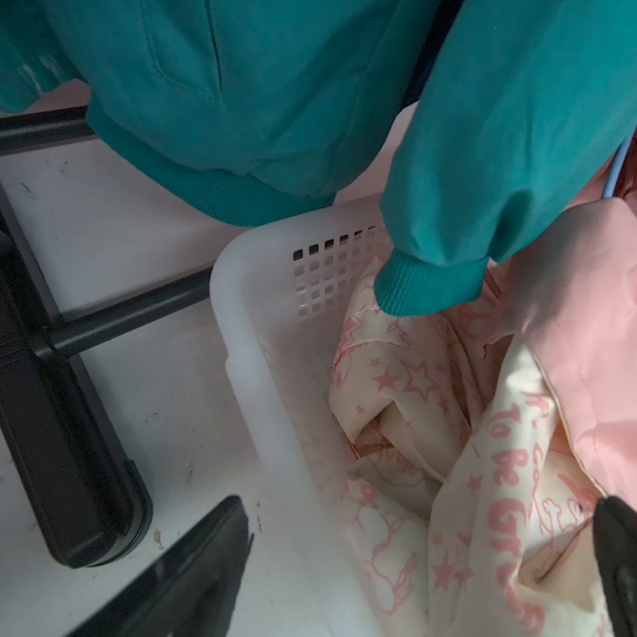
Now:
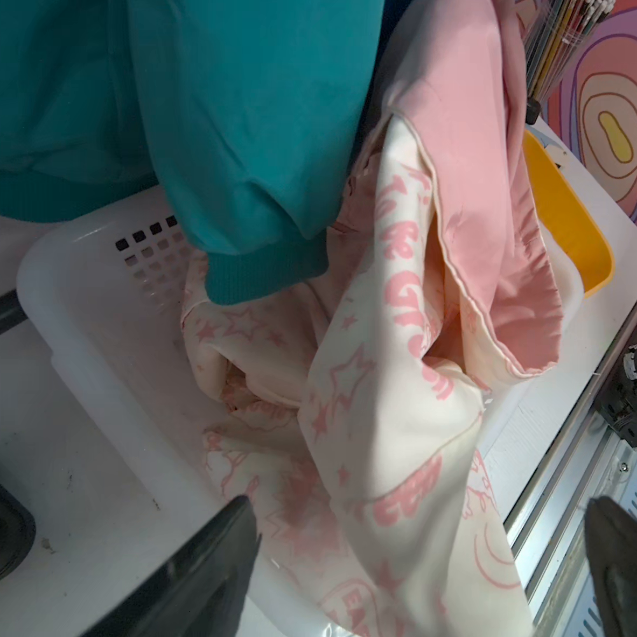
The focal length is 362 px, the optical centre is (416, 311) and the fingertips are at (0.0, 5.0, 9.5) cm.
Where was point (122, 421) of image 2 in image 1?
[276, 443]
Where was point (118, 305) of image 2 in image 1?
[277, 313]
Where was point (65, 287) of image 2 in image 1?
[247, 288]
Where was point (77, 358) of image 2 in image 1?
[247, 365]
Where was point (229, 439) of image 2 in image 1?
[384, 496]
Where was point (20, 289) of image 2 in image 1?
[213, 283]
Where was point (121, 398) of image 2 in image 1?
[279, 417]
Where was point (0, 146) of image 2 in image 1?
[246, 148]
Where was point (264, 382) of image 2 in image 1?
[421, 449]
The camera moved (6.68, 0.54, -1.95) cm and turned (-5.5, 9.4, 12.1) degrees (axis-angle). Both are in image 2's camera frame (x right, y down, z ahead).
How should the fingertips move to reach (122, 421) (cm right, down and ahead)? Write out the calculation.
Same point in image 1: (276, 443)
Lens distortion: small
With the camera's turn undone = (276, 443) rotated by (5.5, -9.4, -12.1) degrees = (239, 447)
Shift in x = 239 − 122 = 117 px
Pixels from centre = 239 − 416 = -177 px
Depth = (focal length × move right − pixels from centre × move ahead) / shift = (362 × 6.68 − (-177) × (-1.95)) / 117 = (2418.16 − 345.15) / 117 = 2073.01 / 117 = 17.7 cm
Right of the camera ≈ -14.4 cm
Down from the camera ≈ 5.1 cm
From the fingertips = (right, down, depth) − fingertips = (-14.4, 5.1, 17.7) − (0.0, 5.0, 9.5) = (-14.4, 0.1, 8.2) cm
Would closing now pinch that exact spot? no
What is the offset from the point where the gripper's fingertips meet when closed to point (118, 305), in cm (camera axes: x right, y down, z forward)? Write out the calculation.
Same point in image 1: (277, 313)
Lens distortion: small
With the camera's turn undone = (277, 313) rotated by (5.5, -9.4, -12.1) degrees = (204, 315)
Shift in x = 204 − 118 = 86 px
Pixels from centre = 204 − 416 = -212 px
Depth = (focal length × move right − pixels from centre × move ahead) / shift = (362 × 6.68 − (-212) × (-1.95)) / 86 = (2418.16 − 413.4) / 86 = 2004.76 / 86 = 23.3 cm
Right of the camera = (x − centre x) × depth / focal length = (118 − 416) × 23.3 / 362 = -19.2 cm
Down from the camera = (y − centre y) × depth / focal length = (305 − 311) × 23.3 / 362 = -0.4 cm
From the fingertips = (right, down, depth) − fingertips = (-19.2, -0.4, 23.3) − (0.0, 5.0, 9.5) = (-19.2, -5.4, 13.8) cm
Would closing now pinch that exact spot? no
